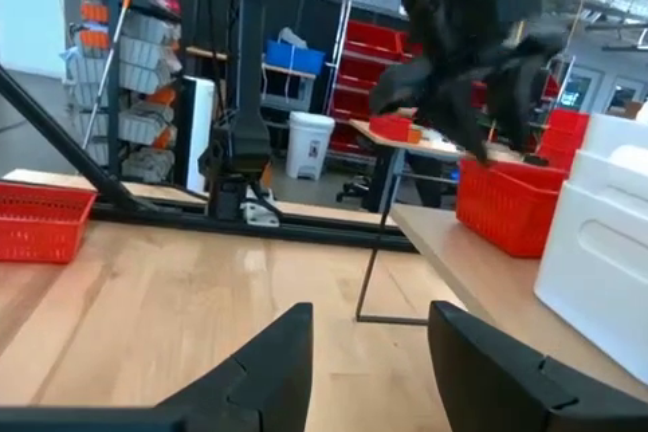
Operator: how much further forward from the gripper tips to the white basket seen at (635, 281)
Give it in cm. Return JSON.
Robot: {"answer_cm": 10.1}
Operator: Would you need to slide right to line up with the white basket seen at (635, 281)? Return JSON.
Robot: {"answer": true}
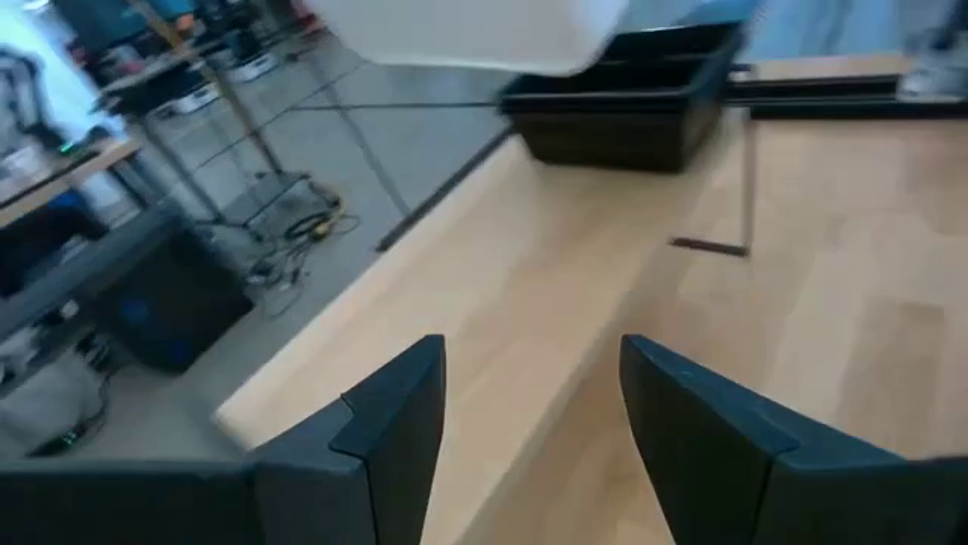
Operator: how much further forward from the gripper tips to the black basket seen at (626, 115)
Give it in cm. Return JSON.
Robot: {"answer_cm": 24.3}
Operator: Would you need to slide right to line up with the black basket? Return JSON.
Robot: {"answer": true}
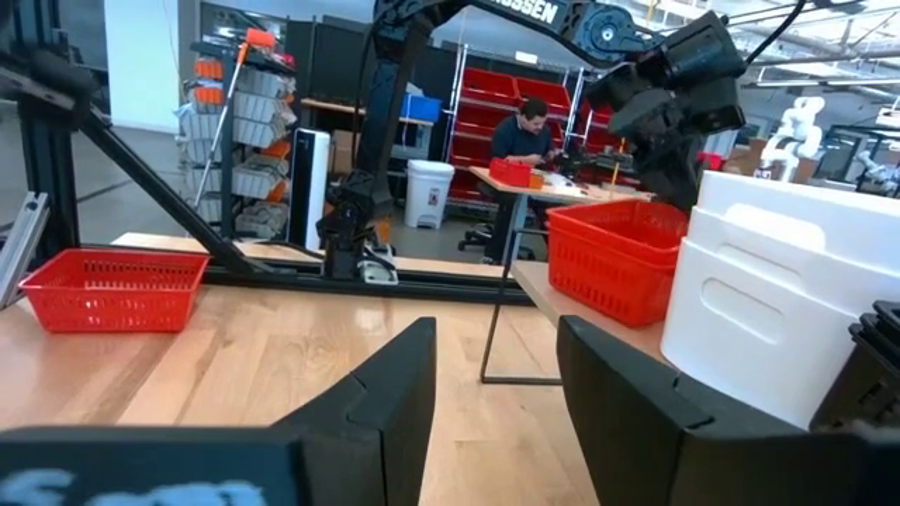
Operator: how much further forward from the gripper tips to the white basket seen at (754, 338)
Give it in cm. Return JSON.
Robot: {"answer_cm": 10.1}
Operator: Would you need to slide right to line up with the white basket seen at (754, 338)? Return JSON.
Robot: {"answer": true}
